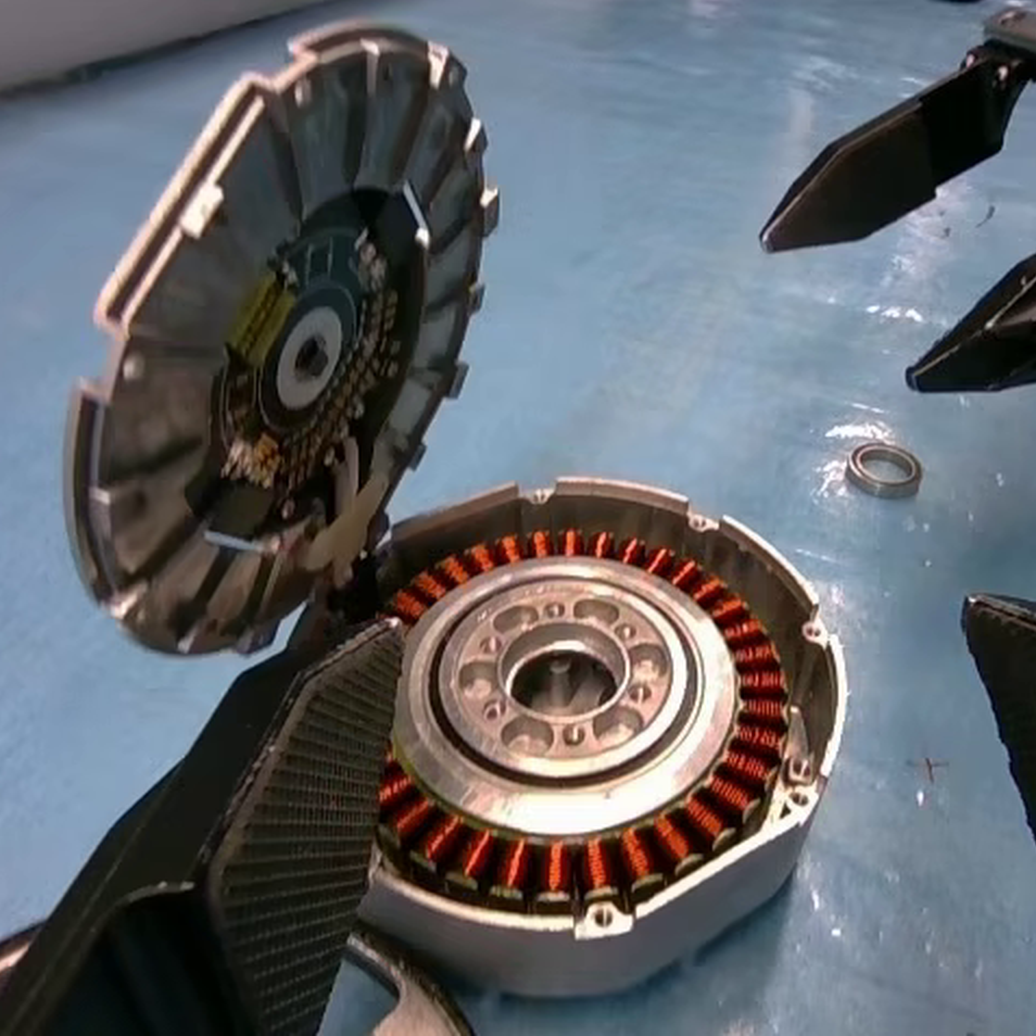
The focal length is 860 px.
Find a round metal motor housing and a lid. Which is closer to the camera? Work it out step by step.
Round metal motor housing: at (546, 780), depth ≈ 13.4 cm
Lid: at (285, 309), depth ≈ 11.1 cm
Comparison: 11.1 < 13.4
Closer: lid
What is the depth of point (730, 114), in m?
0.497
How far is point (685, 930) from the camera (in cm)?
12.3
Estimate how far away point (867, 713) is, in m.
0.180
